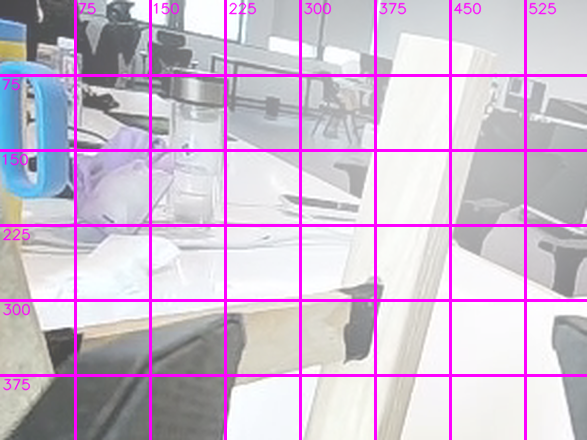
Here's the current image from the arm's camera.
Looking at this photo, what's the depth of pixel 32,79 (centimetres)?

approximately 50.3 centimeters

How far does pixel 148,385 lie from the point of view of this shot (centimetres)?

approximately 7.1 centimeters

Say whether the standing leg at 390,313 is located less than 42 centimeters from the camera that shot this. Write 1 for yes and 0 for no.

1

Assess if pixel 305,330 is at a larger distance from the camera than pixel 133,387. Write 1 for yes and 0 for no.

1

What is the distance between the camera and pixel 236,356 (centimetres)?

approximately 9.7 centimeters

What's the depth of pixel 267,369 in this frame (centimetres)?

approximately 20.0 centimeters

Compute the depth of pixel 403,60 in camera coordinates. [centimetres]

approximately 23.4 centimeters

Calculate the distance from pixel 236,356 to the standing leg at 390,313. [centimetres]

approximately 13.4 centimeters

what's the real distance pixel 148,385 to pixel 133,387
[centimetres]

approximately 0.2 centimeters

